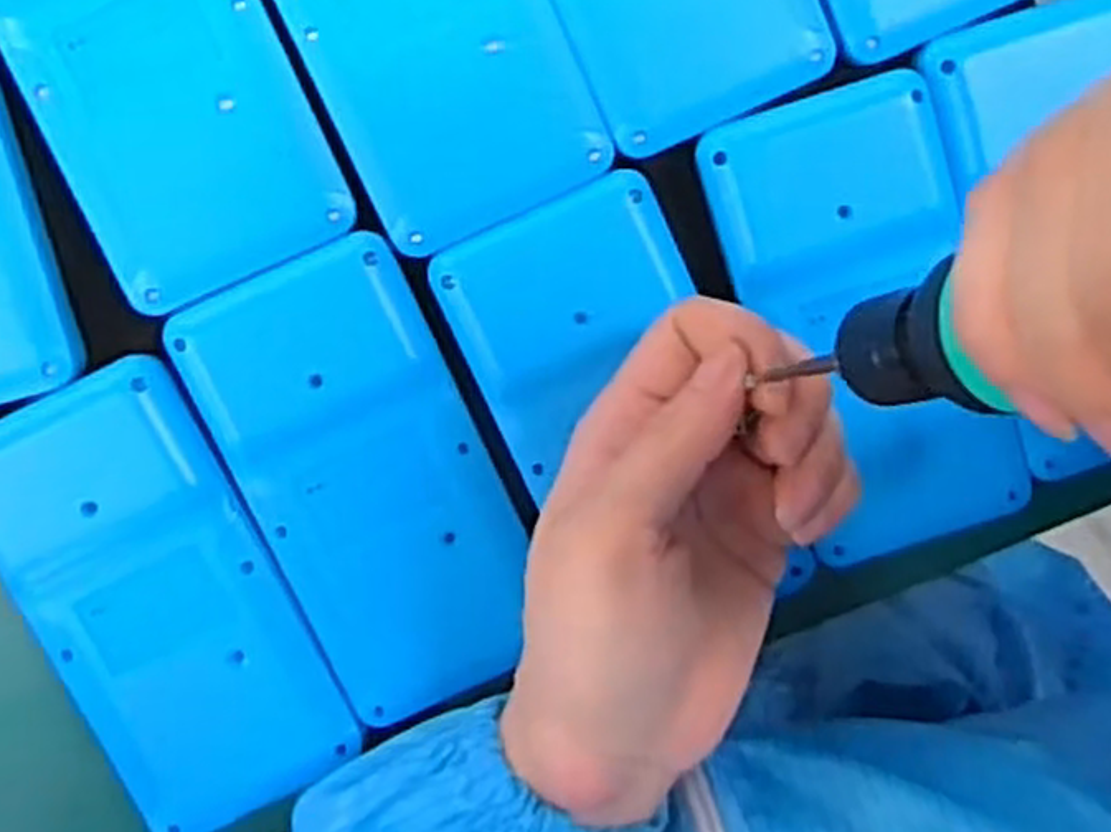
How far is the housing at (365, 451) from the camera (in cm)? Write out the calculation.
Edge pixels: (262, 273), (471, 688)
True size: about 13.7 cm
Apparent size = sqrt((471 - 262)^2 + (688 - 273)^2) = 465 px
Focal length: about 1210 px
Depth = focal length * true size / apparent size = 1210 * 13.7 / 465 = 35.6 cm
